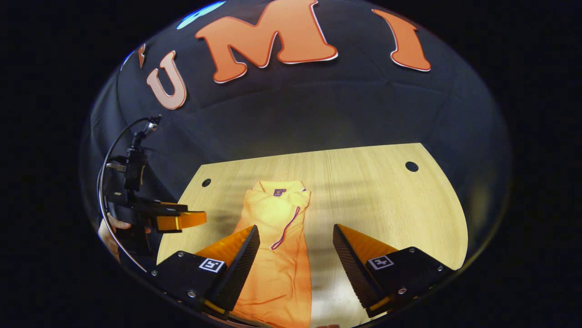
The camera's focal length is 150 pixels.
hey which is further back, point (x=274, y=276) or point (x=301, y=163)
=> Point (x=301, y=163), it's more distant.
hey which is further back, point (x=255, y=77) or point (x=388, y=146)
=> Point (x=388, y=146), it's more distant.
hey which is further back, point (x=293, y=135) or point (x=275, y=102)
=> Point (x=293, y=135), it's more distant.
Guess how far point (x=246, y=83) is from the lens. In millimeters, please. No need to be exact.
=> Roughly 349 mm.
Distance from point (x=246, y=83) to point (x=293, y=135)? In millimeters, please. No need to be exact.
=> Somewhere around 263 mm.
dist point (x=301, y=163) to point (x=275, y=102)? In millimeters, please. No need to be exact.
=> 266 mm or so.
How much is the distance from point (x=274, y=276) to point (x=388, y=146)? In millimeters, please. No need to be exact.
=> approx 619 mm
